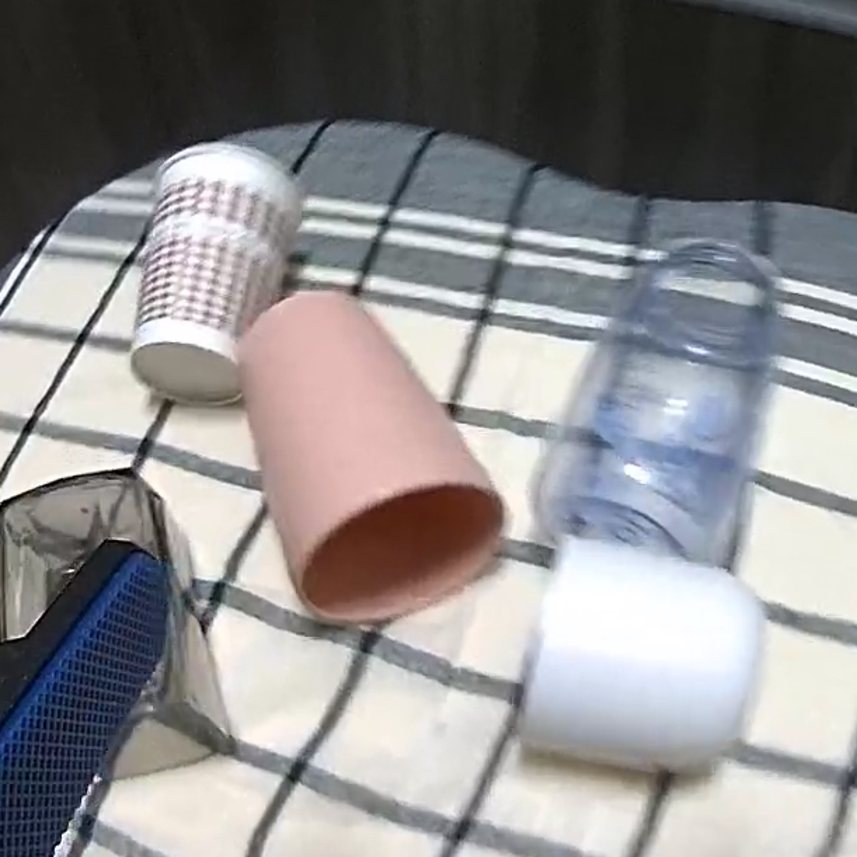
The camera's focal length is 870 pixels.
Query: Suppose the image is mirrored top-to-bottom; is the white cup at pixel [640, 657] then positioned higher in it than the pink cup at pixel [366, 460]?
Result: yes
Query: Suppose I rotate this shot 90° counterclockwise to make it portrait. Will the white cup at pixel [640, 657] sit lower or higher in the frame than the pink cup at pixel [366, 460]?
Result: higher
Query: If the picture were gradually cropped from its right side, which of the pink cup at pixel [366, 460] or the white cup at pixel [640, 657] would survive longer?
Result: the pink cup
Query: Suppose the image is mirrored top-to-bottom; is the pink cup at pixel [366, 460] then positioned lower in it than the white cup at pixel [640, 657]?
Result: yes
